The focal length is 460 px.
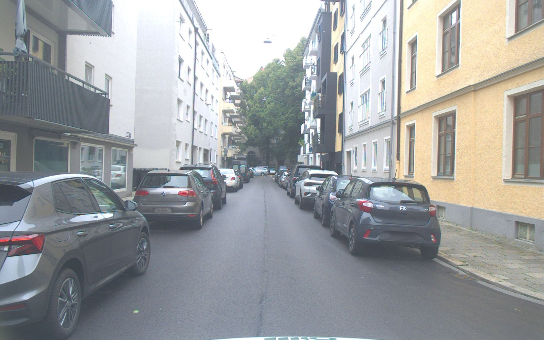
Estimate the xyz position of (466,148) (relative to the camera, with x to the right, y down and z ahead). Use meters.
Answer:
(5.54, -0.51, 13.33)

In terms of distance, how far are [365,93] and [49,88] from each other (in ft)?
65.5

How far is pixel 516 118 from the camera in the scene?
11166 millimetres

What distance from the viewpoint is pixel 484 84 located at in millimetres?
12309

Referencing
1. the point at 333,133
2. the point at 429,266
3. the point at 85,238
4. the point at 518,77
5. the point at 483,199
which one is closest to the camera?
the point at 85,238

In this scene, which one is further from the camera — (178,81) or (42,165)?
(178,81)

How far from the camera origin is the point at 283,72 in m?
66.0

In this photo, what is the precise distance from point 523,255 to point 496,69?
4974 millimetres

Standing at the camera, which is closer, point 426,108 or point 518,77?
point 518,77

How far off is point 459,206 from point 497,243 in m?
3.26

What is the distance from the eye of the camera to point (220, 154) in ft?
185

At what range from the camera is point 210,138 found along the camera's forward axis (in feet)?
159

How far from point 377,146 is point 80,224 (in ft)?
67.3

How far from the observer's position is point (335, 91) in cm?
3668

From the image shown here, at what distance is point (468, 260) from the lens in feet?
28.5

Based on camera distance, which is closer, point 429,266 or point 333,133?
point 429,266

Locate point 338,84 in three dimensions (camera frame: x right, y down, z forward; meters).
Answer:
(4.94, -6.29, 36.33)

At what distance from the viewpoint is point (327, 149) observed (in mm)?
36633

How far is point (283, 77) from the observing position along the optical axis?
65812mm

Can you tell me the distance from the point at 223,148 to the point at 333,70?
24004 millimetres

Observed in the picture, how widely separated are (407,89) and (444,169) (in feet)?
16.4

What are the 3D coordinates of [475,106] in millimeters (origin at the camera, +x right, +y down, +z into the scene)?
(5583, -1637, 12829)

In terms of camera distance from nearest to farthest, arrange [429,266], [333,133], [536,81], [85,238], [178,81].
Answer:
1. [85,238]
2. [429,266]
3. [536,81]
4. [178,81]
5. [333,133]
